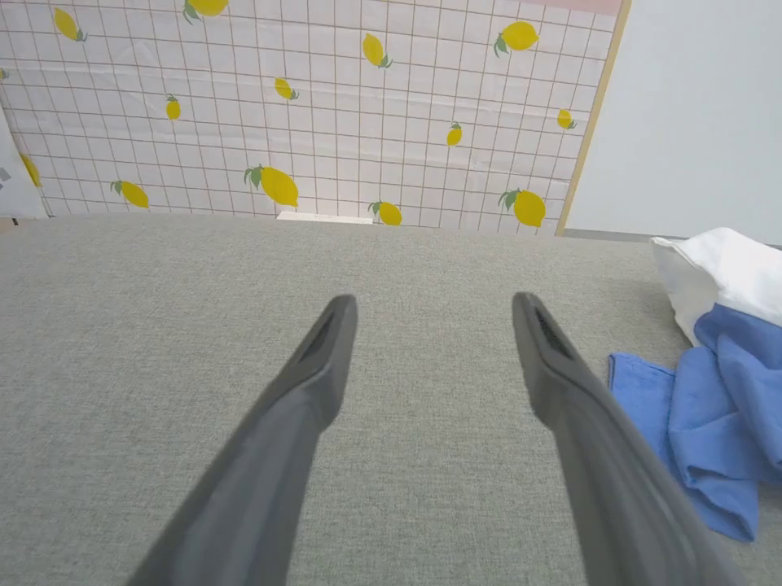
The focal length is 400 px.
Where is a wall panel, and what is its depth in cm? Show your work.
Location: (268, 122)
Edges: (6, 117), (595, 117)
Apparent size = 595 - 6 = 589 px
Physical size ≈ 126.3 cm
Depth = focal length * physical size / apparent size = 400 * 126.3 / 589 = 85.8 cm
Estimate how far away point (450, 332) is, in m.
0.28
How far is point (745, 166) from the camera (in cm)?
108.5
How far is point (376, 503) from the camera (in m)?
0.18
